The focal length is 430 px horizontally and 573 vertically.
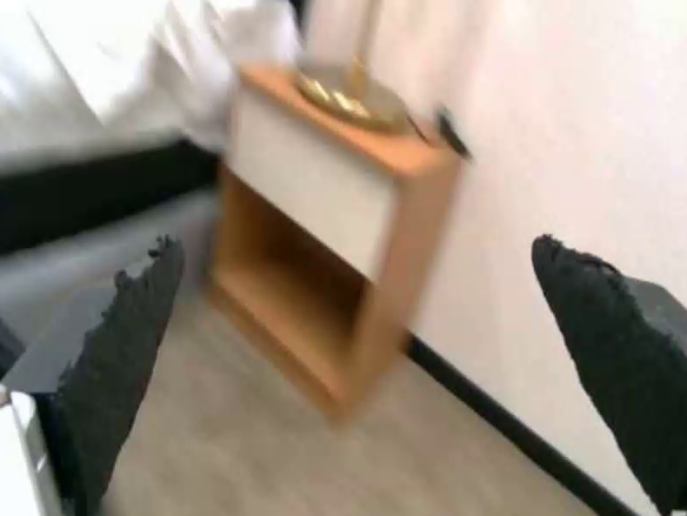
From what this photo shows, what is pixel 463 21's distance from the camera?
0.906 meters

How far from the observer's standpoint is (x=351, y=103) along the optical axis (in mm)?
765

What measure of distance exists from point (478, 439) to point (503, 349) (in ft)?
0.541

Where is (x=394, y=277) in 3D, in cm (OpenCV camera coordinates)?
(9.5, 2.7, 80.7)

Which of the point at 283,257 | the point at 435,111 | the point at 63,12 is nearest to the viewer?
the point at 63,12

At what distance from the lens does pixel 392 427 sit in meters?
0.922

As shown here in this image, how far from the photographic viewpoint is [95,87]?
1.837 feet

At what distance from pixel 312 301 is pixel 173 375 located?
347mm

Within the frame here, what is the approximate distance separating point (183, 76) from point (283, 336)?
1.470ft

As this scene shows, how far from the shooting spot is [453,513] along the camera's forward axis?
0.820 m

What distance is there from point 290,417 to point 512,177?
59.6 cm

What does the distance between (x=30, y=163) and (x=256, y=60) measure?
1.653 feet

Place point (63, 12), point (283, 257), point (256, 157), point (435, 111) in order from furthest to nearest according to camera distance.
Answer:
1. point (283, 257)
2. point (435, 111)
3. point (256, 157)
4. point (63, 12)

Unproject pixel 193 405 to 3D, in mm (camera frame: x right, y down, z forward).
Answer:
(-287, 211, 794)

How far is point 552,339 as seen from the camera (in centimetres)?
92.1

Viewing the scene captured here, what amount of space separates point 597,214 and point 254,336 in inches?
28.74

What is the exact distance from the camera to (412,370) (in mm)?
1074

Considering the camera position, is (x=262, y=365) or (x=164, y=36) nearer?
(x=164, y=36)

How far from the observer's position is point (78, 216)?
2.261 feet

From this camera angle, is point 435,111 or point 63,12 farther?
point 435,111

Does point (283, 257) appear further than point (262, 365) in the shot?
Yes

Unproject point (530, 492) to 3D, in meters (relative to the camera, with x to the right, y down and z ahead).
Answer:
(0.398, 0.375, 0.915)

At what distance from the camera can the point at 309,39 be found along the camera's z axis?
3.591 feet
